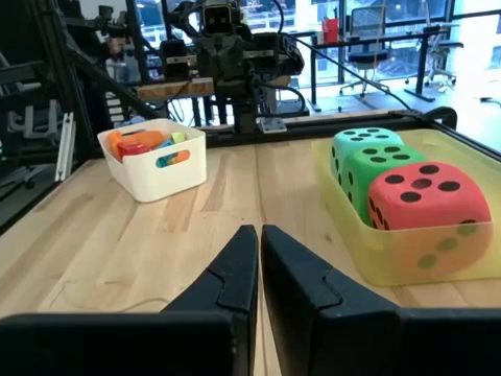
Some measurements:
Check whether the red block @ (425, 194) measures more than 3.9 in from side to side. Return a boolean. false
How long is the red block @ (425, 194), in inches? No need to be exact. 4 in
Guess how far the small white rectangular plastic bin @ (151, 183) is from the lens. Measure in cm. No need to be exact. 51 cm
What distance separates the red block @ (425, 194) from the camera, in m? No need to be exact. 0.29 m
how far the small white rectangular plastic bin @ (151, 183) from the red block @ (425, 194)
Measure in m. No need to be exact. 0.36 m
